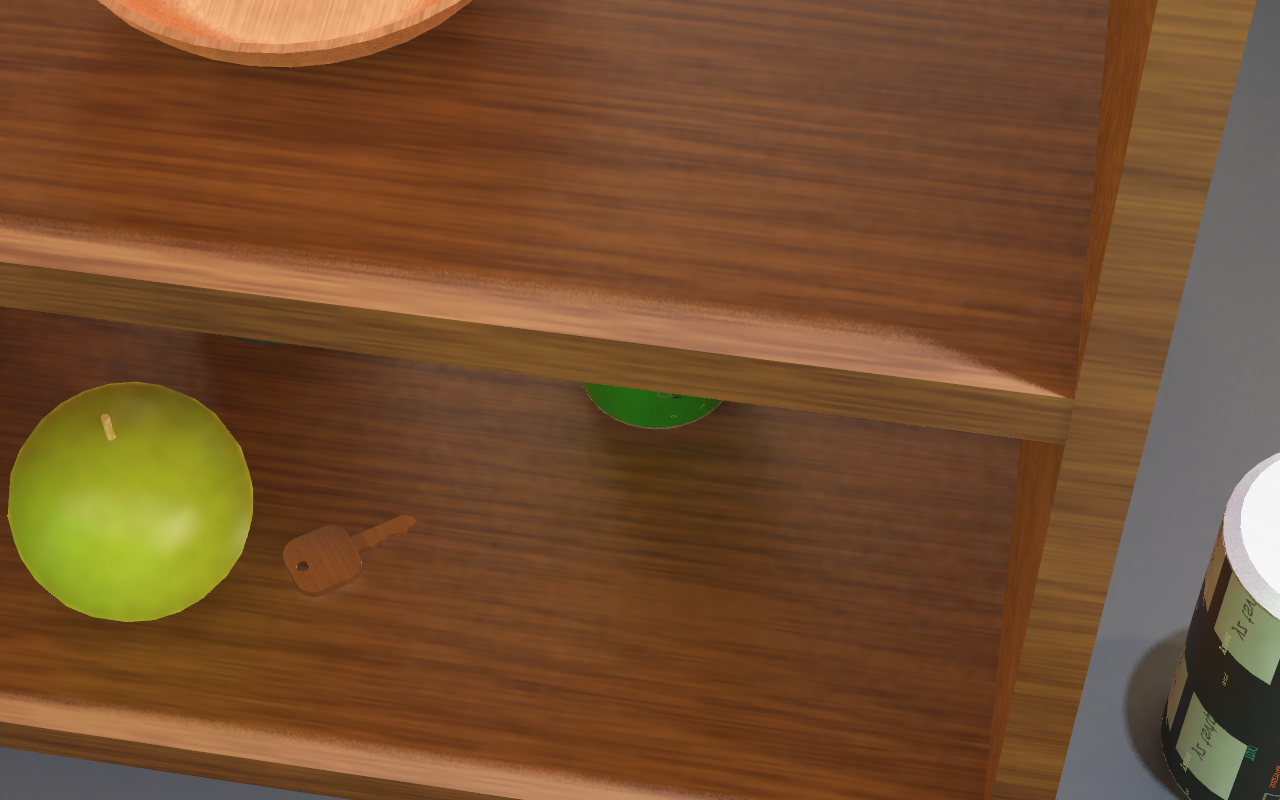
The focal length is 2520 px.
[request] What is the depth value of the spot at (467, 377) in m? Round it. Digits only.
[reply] 0.86
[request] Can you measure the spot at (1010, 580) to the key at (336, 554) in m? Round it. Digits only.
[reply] 0.22
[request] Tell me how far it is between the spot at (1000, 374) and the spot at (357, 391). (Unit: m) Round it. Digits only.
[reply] 0.34
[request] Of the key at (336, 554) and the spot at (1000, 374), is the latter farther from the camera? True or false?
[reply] False.
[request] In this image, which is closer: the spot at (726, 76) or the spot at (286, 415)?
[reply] spot at (726, 76)
